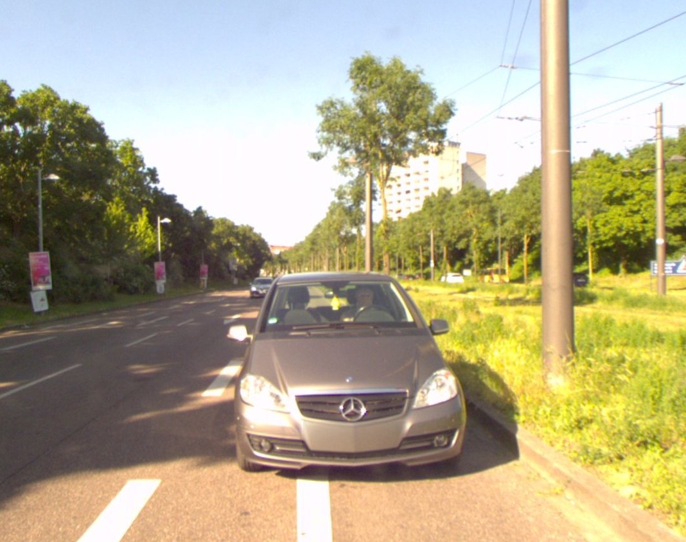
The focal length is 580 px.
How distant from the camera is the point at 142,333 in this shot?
1756cm

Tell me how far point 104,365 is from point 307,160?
38.9 ft

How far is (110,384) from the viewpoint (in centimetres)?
909

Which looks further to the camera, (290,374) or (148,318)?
(148,318)

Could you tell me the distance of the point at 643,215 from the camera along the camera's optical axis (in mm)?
49963

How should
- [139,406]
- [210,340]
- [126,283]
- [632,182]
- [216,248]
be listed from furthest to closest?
[216,248]
[632,182]
[126,283]
[210,340]
[139,406]

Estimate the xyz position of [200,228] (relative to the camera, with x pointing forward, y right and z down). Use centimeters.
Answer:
(5862, -1505, -427)

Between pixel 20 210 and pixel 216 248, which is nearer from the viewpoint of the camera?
pixel 20 210

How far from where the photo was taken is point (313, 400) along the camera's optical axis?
425 centimetres

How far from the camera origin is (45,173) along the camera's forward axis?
26.9 m

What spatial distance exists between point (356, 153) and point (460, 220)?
32.9 meters

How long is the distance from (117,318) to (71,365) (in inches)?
554

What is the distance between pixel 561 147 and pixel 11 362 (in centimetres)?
1132

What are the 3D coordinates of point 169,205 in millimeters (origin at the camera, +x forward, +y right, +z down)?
(61390, -19077, -7049)

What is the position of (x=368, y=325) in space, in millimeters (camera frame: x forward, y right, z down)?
(6061, 213, 567)

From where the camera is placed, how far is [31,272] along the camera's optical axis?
89.2ft

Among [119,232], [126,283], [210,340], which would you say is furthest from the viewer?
[126,283]

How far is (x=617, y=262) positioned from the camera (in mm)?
57468

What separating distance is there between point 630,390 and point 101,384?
292 inches

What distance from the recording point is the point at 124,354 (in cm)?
1274

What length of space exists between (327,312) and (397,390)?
151 centimetres

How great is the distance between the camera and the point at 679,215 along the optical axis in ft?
161

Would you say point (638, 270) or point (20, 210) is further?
point (638, 270)
